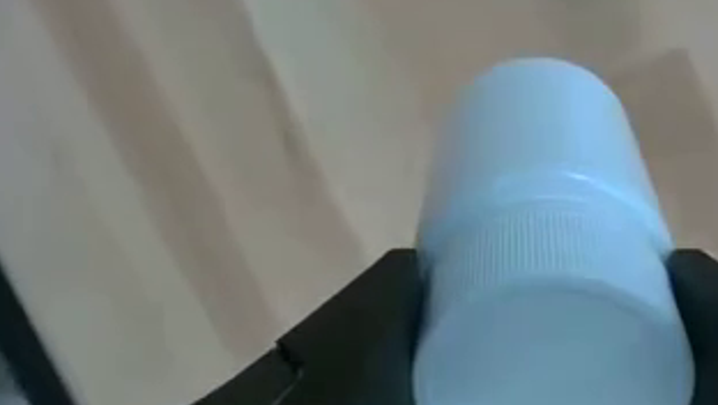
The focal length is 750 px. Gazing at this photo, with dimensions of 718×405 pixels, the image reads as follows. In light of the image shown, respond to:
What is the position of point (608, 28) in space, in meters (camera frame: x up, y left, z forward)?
(0.059, -0.085, 0.243)

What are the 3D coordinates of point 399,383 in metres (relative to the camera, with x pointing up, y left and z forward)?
(-0.020, -0.005, 0.086)

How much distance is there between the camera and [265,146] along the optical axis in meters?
0.287

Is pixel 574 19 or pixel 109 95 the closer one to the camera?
pixel 574 19

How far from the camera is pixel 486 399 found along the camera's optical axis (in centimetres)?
9.2

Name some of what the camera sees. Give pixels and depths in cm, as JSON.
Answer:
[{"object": "pill bottle", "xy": [548, 307], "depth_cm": 8.5}]

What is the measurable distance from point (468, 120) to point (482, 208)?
31 mm

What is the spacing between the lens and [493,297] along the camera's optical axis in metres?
0.085

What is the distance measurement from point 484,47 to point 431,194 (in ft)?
0.502

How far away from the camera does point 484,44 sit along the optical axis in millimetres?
256

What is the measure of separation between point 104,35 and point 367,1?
0.335 feet

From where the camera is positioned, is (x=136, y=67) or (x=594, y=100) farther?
(x=136, y=67)

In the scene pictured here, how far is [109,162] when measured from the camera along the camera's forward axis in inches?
12.06

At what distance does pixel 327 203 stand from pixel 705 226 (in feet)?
0.449

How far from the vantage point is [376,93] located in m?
0.271

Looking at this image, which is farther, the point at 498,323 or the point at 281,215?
the point at 281,215

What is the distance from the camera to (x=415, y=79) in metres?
0.266

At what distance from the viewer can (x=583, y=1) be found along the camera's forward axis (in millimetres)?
244
